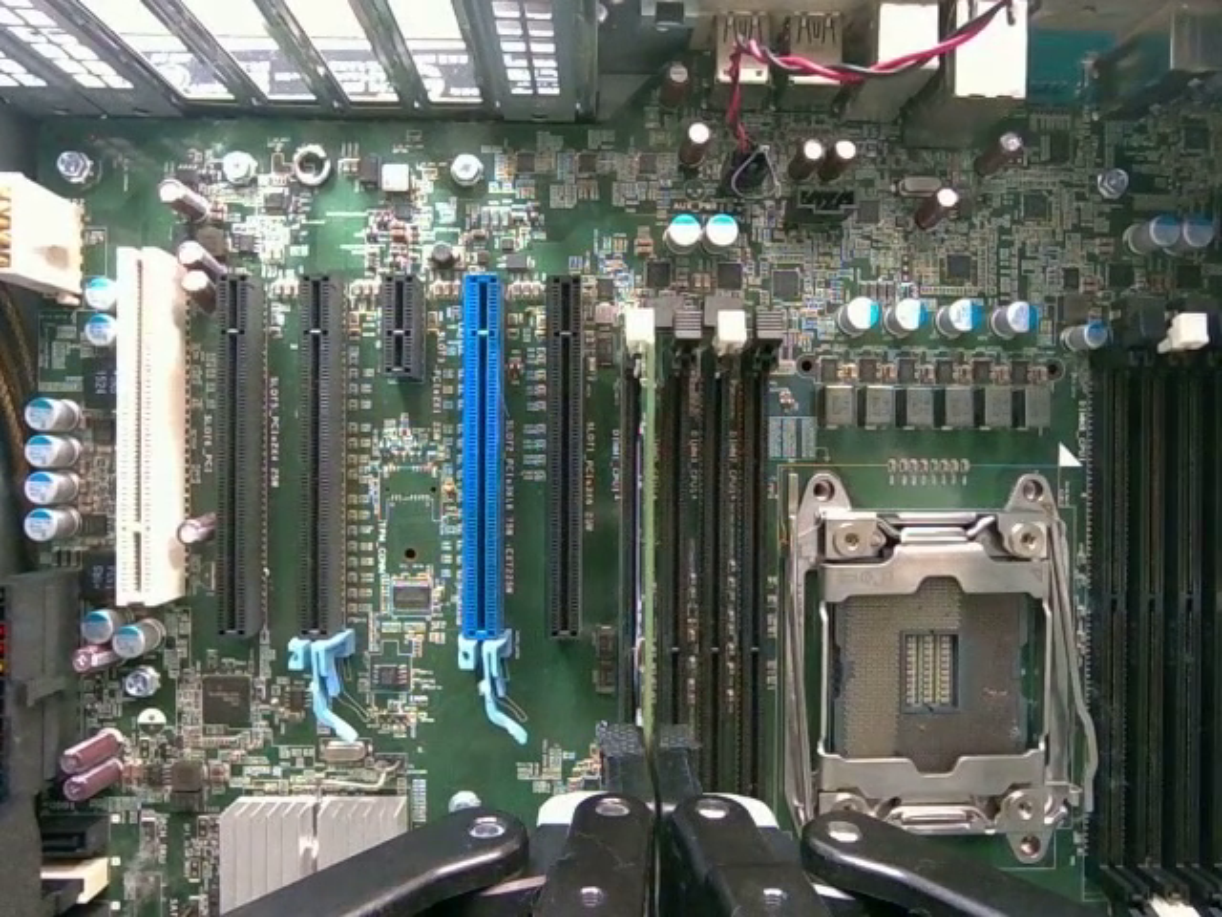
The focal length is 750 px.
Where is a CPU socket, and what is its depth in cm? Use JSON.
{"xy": [948, 688], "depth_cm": 19.7}
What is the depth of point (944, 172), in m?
0.200
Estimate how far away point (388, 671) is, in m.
0.195
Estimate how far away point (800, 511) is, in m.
0.197
